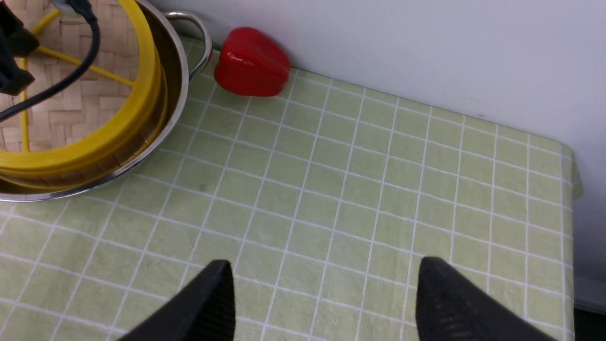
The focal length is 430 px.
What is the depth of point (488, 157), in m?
0.585
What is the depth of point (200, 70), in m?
0.495
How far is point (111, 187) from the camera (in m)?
0.481
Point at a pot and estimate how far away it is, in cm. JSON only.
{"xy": [182, 85], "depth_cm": 46.4}
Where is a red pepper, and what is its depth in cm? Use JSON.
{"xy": [253, 61], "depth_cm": 50.8}
